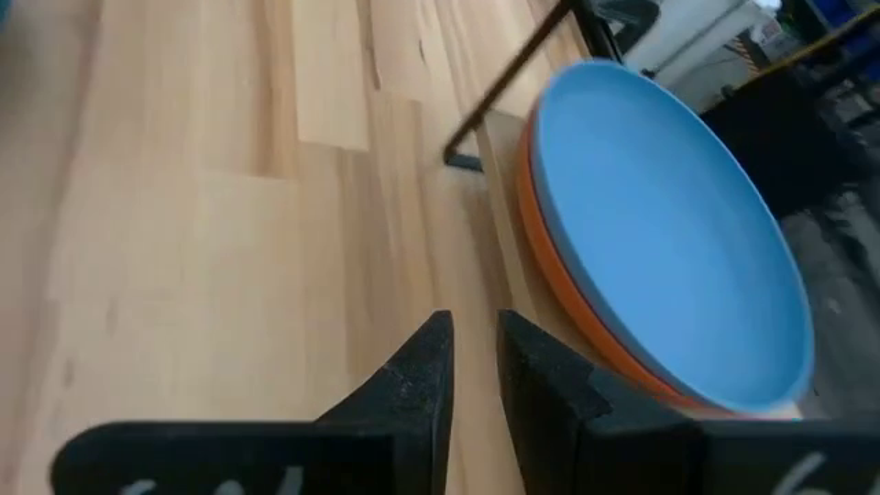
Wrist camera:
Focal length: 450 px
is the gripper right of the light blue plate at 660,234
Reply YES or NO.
NO

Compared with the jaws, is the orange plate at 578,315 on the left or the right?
Right

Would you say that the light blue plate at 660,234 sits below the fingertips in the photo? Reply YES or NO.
NO

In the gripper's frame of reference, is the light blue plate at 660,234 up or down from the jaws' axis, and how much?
Down 2.7 cm

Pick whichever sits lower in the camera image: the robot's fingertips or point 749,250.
The robot's fingertips

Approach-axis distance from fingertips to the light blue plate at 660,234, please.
Approx. 15.1 cm

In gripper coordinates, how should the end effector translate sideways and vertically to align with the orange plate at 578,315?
Right 4.7 cm, down 3.4 cm

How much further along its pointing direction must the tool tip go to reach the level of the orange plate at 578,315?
Approx. 6.7 cm

